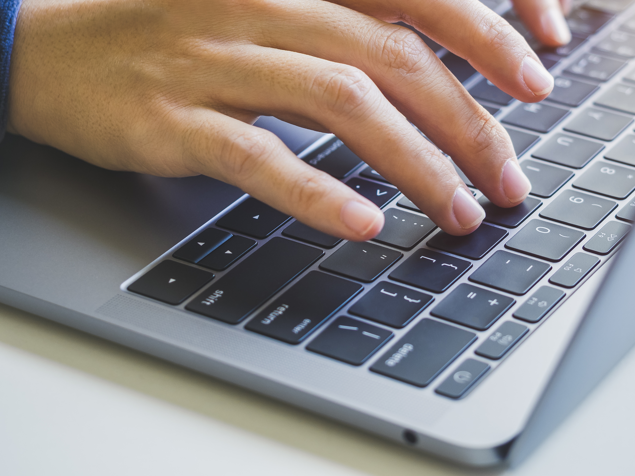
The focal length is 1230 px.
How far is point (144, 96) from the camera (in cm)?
39.1
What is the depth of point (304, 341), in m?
0.331
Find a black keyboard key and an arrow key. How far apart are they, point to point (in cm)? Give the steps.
Black keyboard key: pixel (254, 280), depth ≈ 35.3 cm
Arrow key: pixel (171, 282), depth ≈ 35.1 cm
Difference across the image ≈ 2.4 cm
Depth difference = 35.3 - 35.1 = 0.2 cm
Total distance = sqrt(difference across the image^2 + depth difference^2) = sqrt(2.4^2 + 0.2^2) = 2.4 cm
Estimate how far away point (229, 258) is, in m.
0.362
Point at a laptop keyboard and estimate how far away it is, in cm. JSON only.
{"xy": [519, 245], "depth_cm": 36.3}
